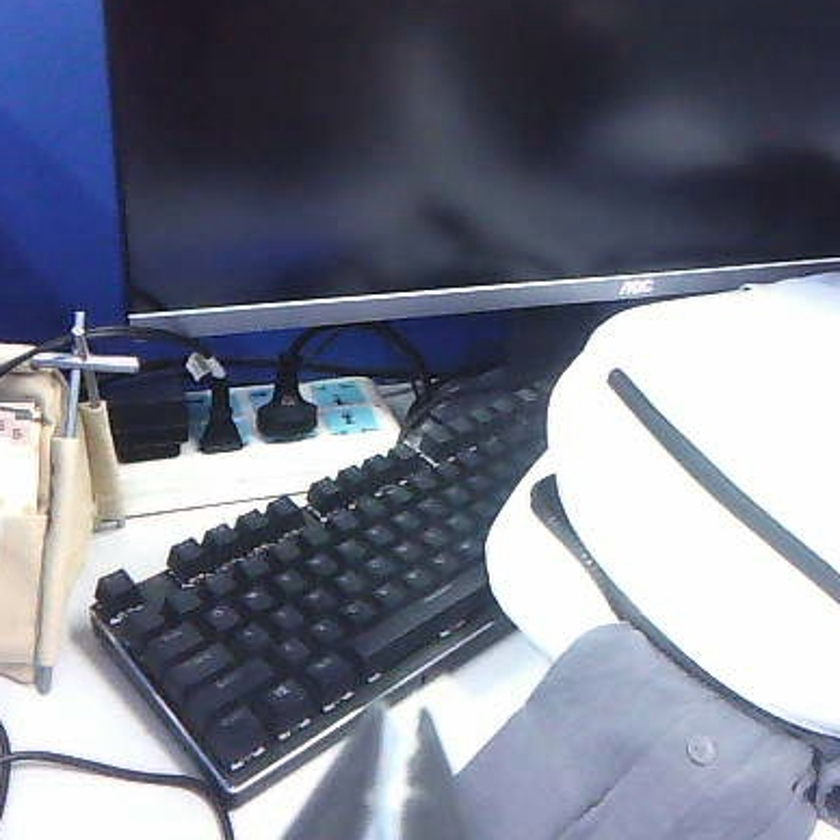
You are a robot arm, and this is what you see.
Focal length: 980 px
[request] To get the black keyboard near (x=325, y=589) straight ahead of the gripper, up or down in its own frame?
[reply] Down
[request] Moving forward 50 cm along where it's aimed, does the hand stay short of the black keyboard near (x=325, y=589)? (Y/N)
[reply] N
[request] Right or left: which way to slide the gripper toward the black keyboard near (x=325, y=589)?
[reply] Left
